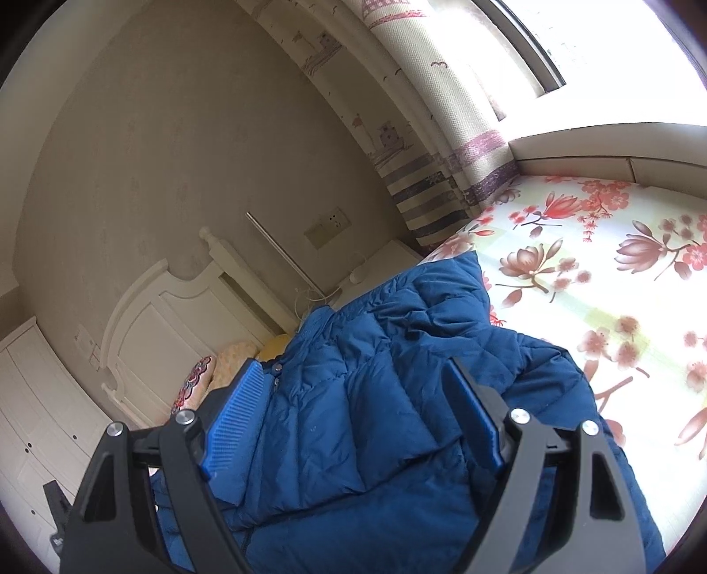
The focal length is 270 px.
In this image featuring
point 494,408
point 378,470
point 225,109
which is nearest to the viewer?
point 494,408

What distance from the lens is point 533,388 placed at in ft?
0.350

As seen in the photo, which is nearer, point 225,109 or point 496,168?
point 496,168

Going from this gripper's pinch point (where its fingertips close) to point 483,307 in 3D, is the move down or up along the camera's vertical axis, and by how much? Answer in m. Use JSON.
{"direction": "up", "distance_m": 0.025}

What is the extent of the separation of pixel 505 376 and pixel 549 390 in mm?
26

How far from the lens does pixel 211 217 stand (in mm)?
949

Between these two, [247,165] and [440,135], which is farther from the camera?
[247,165]

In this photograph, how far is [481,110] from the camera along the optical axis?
286mm

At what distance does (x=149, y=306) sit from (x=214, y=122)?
86.5 cm

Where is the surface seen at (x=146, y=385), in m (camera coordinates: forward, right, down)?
(1.177, -1.188, 0.542)

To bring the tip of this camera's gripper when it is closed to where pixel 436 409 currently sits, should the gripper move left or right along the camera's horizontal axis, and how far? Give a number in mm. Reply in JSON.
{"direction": "right", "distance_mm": 46}

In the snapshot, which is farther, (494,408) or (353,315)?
(353,315)

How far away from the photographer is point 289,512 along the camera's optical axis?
13.6 cm

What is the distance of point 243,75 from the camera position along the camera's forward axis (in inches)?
29.76

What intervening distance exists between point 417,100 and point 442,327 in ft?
1.079

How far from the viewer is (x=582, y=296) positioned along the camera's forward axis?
14.1 centimetres

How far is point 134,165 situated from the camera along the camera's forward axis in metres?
0.828

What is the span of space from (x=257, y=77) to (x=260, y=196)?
0.504m

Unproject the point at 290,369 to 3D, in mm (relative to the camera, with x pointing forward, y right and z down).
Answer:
(318, -75, 95)

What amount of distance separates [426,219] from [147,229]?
112.6 centimetres

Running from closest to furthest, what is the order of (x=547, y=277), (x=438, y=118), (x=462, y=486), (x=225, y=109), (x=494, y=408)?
1. (x=494, y=408)
2. (x=462, y=486)
3. (x=547, y=277)
4. (x=438, y=118)
5. (x=225, y=109)

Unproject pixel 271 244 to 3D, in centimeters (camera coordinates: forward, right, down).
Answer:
(100.8, -31.0, -18.1)

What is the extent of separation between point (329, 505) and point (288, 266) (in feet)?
3.181

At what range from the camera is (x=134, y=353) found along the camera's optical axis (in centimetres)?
110.0

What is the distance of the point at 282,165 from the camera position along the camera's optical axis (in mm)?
912

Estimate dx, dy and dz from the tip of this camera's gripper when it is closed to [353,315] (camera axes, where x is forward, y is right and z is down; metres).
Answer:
(0.202, 0.001, -0.007)

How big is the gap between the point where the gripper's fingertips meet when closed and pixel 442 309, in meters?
0.094
